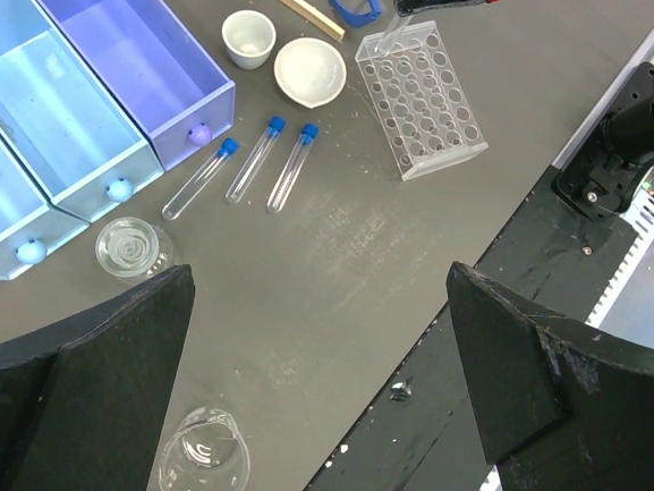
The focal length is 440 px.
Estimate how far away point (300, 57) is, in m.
0.406
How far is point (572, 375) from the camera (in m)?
0.074
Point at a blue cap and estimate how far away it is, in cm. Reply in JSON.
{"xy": [311, 130], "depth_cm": 40.1}
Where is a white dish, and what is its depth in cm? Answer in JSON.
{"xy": [311, 70], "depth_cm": 40.7}
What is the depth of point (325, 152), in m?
0.411
